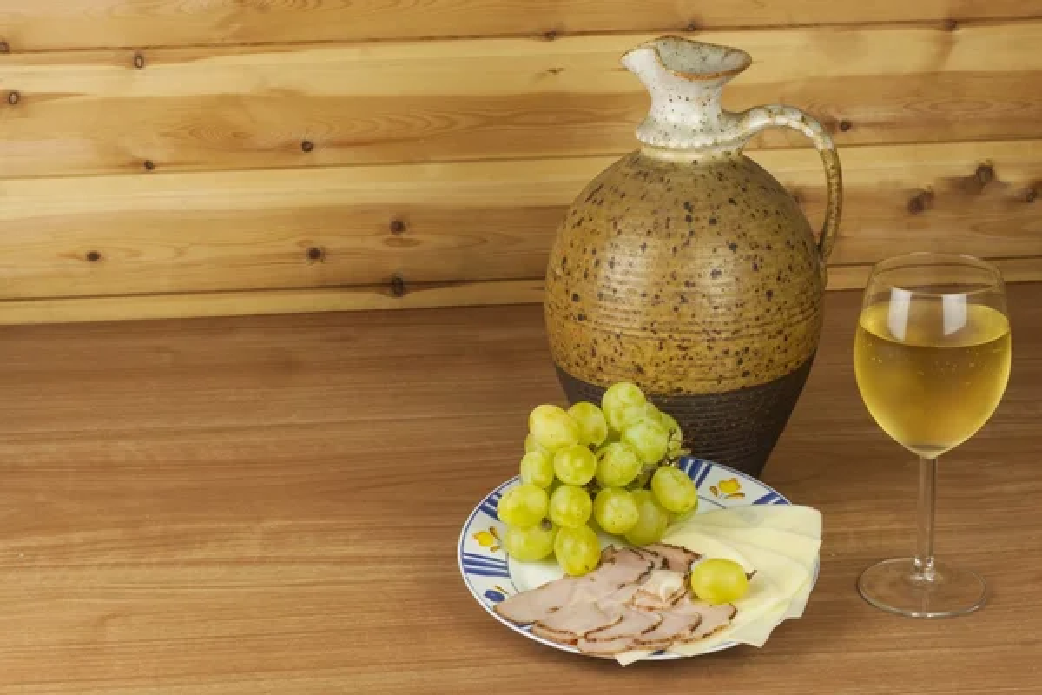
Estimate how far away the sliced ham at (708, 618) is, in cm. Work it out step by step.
Edge pixels: (681, 609), (736, 609)
True span ≈ 2.9 cm
Span in pixels = 736 - 681 = 55 px
Focal length ≈ 2260 px
Depth = focal length × true span / span in pixels = 2260 × 2.9 / 55 = 119.2 cm
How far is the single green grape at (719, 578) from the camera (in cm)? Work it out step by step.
Edge pixels: (689, 581), (749, 581)
True span ≈ 3.1 cm
Span in pixels = 749 - 689 = 60 px
Depth = focal length × true span / span in pixels = 2260 × 3.1 / 60 = 116.8 cm
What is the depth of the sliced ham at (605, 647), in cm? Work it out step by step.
Edge pixels: (576, 647), (633, 647)
True span ≈ 3.0 cm
Span in pixels = 633 - 576 = 57 px
Depth = focal length × true span / span in pixels = 2260 × 3.0 / 57 = 118.9 cm
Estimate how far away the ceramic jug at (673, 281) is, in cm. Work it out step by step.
Edge pixels: (717, 44), (582, 401)
True span ≈ 22.3 cm
Span in pixels = √((717 - 582)² + (401 - 44)²) = 382 px
Depth = focal length × true span / span in pixels = 2260 × 22.3 / 382 = 131.9 cm
